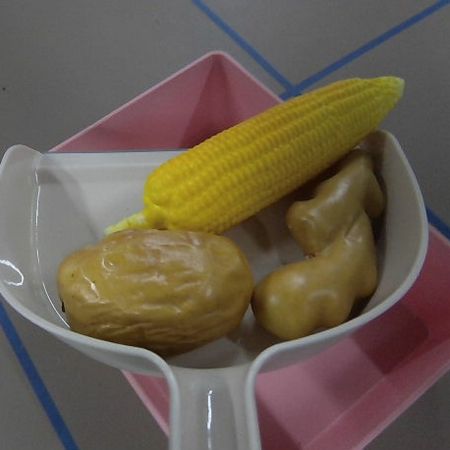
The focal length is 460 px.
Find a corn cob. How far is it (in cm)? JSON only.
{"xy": [219, 182], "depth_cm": 20.6}
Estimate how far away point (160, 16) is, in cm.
59.7
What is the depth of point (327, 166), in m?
0.229
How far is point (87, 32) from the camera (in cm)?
59.4
